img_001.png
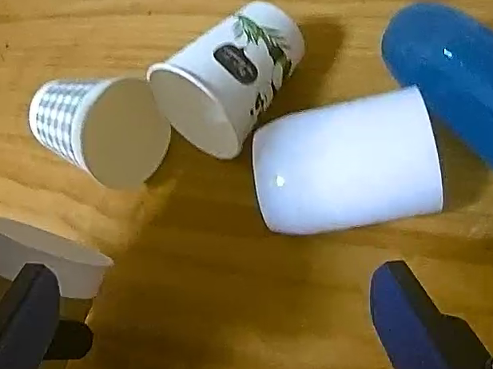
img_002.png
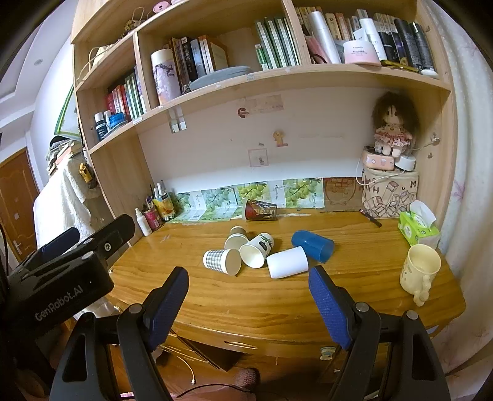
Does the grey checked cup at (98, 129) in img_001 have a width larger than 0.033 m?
yes
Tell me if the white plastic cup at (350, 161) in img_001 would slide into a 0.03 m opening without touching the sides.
no
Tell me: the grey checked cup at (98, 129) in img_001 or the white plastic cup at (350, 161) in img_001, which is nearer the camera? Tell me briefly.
The white plastic cup, I think.
